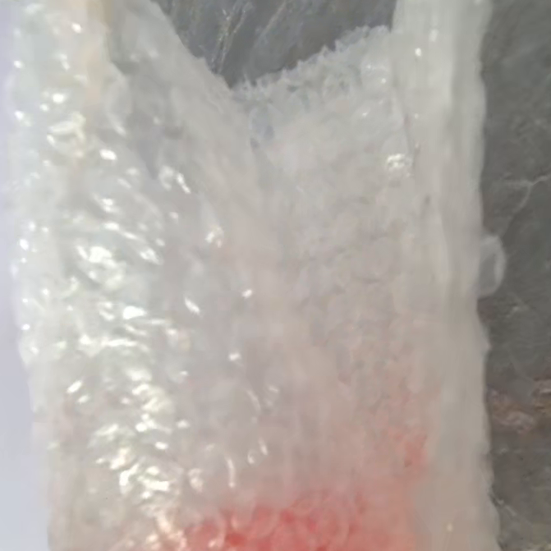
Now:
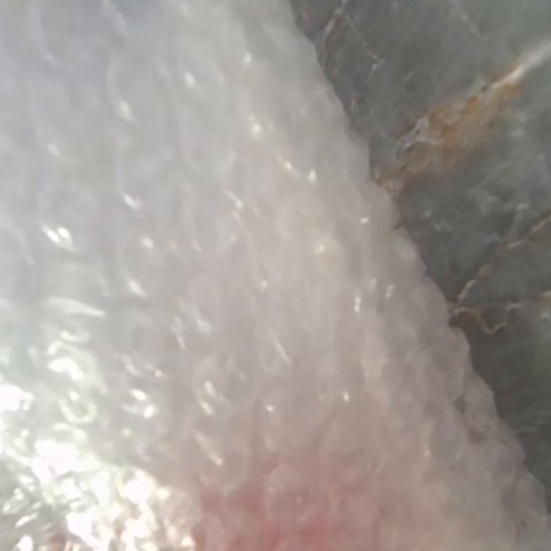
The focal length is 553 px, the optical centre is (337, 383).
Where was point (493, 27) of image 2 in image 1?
out of view
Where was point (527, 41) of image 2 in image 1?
out of view
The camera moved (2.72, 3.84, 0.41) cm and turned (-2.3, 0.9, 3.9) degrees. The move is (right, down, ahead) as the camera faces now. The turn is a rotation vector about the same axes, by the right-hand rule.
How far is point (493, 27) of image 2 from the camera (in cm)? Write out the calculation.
In image 1: out of view, so can't triangulate
Estimated depth ≈ 9.1 cm
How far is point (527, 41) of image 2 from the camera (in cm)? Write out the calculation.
In image 1: out of view, so can't triangulate
Estimated depth ≈ 8.7 cm
